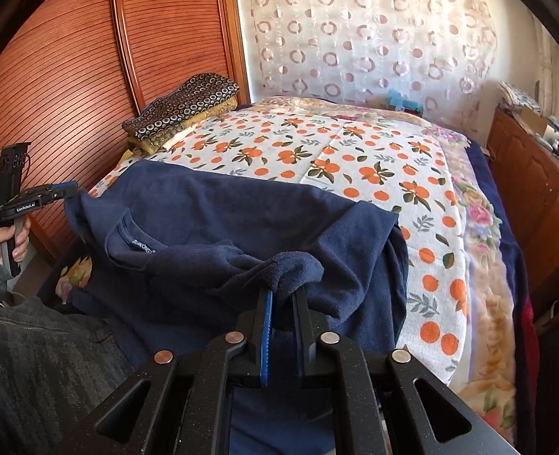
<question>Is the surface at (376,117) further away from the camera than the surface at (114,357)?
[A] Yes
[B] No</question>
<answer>[A]</answer>
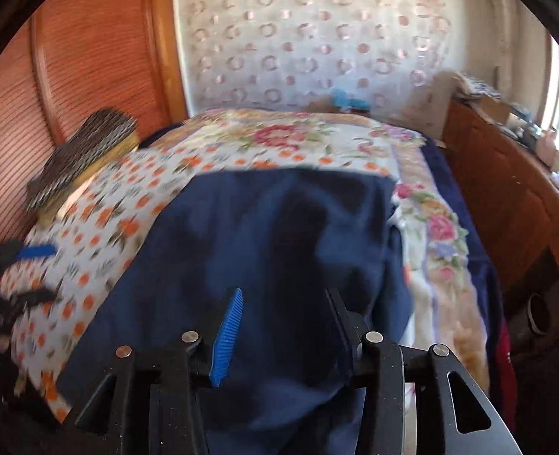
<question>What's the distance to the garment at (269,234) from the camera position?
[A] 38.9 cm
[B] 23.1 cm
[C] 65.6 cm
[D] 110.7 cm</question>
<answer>[B]</answer>
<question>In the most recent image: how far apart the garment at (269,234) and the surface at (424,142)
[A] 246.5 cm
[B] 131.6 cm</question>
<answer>[B]</answer>
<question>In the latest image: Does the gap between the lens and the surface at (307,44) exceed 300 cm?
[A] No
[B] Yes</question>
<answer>[A]</answer>
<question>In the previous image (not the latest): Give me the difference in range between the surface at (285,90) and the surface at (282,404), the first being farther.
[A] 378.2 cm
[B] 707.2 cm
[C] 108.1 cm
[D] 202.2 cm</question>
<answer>[D]</answer>
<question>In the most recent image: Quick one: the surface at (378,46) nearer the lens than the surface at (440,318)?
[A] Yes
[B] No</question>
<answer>[B]</answer>
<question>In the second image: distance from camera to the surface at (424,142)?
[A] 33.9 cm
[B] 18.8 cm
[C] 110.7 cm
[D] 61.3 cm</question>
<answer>[C]</answer>
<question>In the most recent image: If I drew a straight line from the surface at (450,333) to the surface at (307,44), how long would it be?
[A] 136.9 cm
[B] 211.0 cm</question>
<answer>[B]</answer>
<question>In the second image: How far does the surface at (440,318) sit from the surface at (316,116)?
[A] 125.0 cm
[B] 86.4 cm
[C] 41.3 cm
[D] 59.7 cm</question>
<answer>[A]</answer>
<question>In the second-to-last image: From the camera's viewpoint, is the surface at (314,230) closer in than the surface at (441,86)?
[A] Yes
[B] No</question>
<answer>[A]</answer>
